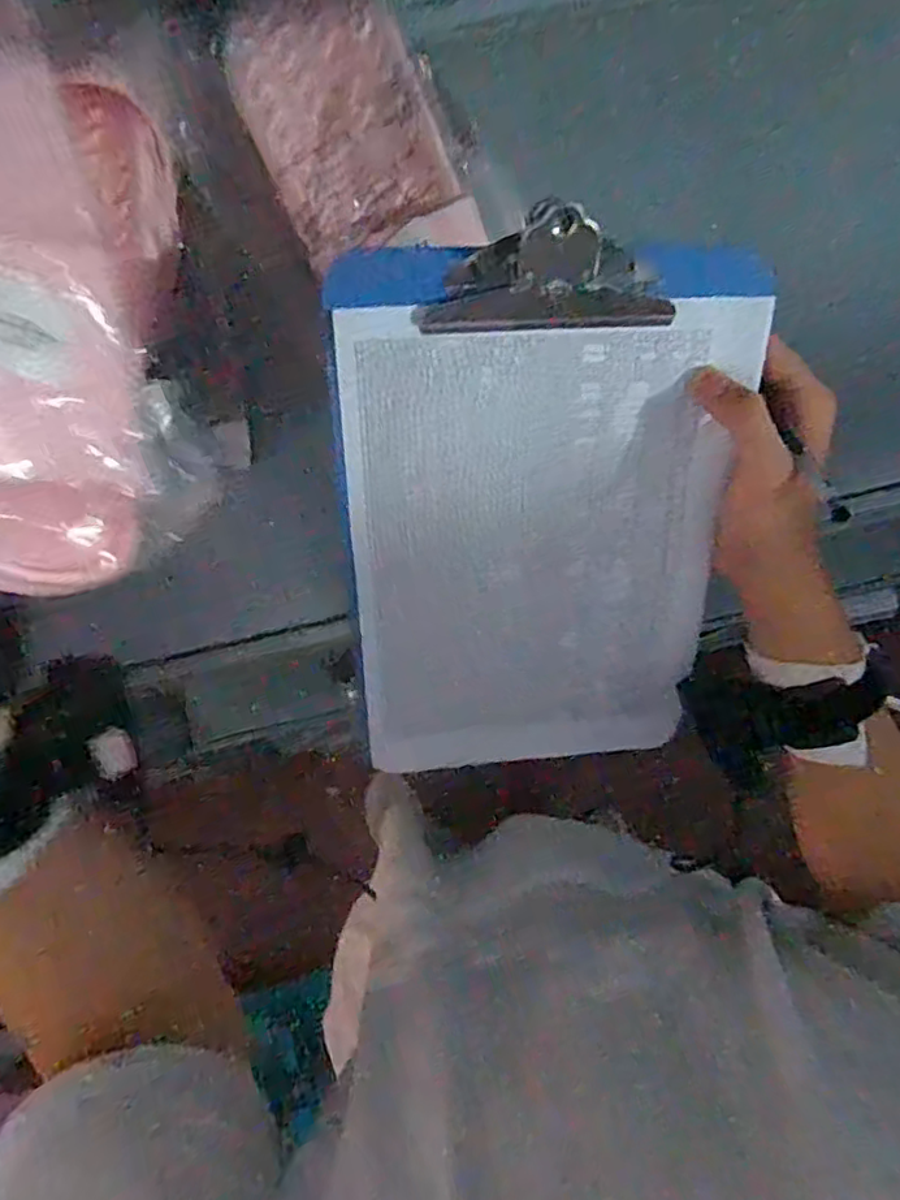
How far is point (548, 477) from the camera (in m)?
0.403
